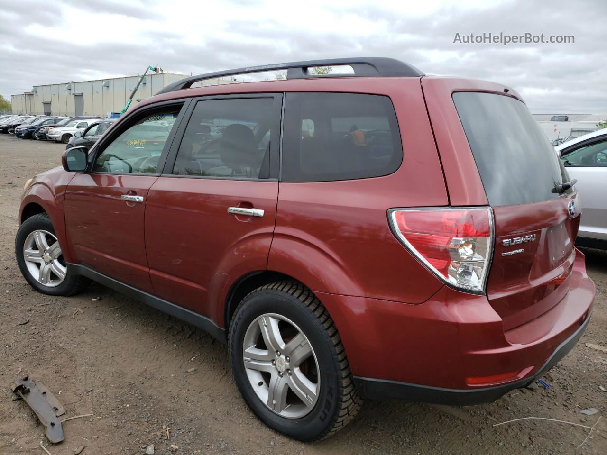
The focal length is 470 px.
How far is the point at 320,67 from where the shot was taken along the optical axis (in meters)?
2.52

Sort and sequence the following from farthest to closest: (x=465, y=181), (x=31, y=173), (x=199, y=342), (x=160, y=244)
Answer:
(x=31, y=173)
(x=199, y=342)
(x=160, y=244)
(x=465, y=181)

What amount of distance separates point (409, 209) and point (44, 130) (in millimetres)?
37512

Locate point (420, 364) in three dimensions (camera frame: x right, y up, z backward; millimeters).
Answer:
(479, -563, -1934)

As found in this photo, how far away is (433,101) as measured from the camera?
78.8 inches

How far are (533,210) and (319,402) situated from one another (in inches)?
50.9

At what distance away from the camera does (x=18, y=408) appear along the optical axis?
262 cm

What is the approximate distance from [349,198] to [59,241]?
2.86 metres

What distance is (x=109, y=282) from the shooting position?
354cm

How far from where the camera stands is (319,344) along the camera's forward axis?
7.00ft

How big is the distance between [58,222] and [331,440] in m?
2.80

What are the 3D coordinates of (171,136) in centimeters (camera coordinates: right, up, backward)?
(-85, 58, -303)

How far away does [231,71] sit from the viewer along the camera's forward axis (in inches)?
114

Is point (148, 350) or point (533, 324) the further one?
point (148, 350)

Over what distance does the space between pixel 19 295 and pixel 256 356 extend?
2909 mm

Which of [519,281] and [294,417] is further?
[294,417]

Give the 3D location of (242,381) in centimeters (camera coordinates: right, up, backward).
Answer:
(-33, -84, -257)

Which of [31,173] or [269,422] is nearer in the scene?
[269,422]

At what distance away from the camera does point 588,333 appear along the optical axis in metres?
3.79

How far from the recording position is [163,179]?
9.75 feet

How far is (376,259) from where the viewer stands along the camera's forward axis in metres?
1.95

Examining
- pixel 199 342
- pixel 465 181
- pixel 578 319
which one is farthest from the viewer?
pixel 199 342

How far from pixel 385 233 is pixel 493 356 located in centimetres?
64
